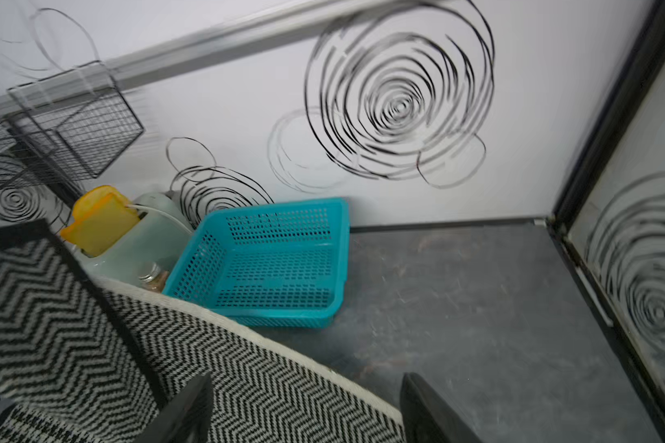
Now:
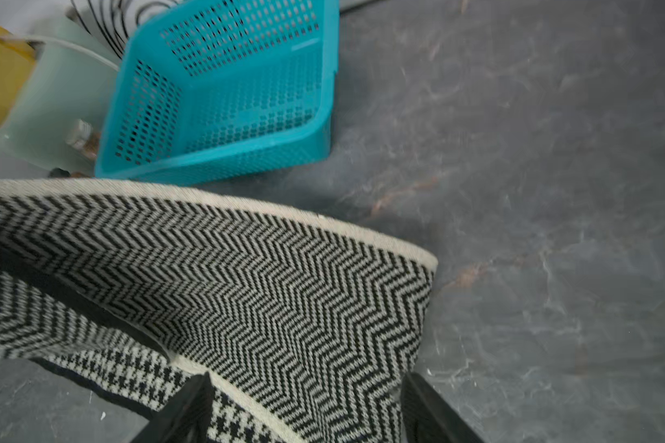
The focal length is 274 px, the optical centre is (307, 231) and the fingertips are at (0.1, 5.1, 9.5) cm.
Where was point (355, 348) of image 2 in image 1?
out of view
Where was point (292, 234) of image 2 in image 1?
[307, 382]
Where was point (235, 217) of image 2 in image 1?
[267, 356]
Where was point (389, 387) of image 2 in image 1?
out of view
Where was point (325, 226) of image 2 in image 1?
[334, 380]
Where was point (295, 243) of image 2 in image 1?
[307, 390]
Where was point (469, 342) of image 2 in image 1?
out of view
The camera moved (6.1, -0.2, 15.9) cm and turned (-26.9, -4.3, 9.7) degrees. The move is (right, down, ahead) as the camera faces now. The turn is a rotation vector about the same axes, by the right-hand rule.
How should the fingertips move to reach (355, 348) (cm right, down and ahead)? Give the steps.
Match in image 1: out of view, so can't triangulate
Estimated depth ~ 27.6 cm
Right of the camera ~ 4.9 cm
Down from the camera ~ 11.0 cm
Offset = (right, down, depth) - fingertips = (4.9, 11.0, 27.6) - (0.1, 5.1, 9.5) = (4.8, 5.9, 18.1) cm
Would closing now pinch that exact spot? no
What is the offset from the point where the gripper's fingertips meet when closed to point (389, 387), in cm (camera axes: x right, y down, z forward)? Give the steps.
Match in image 1: out of view, so can't triangulate
Estimated depth ~ 25.9 cm
Right of the camera ~ 7.8 cm
Down from the camera ~ 13.7 cm
Offset = (right, down, depth) - fingertips = (7.8, 13.7, 25.9) - (0.1, 5.1, 9.5) = (7.7, 8.6, 16.4) cm
Would closing now pinch that exact spot? no
